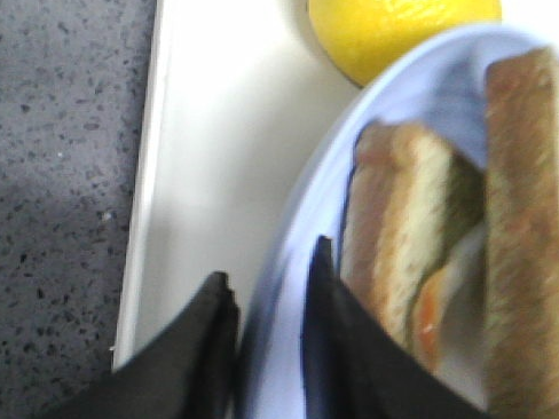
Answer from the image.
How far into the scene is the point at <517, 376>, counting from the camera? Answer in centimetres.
13.5

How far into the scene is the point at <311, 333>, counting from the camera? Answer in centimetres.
11.5

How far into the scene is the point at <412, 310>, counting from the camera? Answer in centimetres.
15.0

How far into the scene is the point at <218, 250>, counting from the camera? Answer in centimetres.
18.5

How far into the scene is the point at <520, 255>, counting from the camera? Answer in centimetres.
14.1

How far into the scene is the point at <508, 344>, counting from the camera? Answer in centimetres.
13.8

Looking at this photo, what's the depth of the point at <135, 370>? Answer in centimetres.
8.1

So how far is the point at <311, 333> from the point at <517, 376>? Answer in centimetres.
5.6

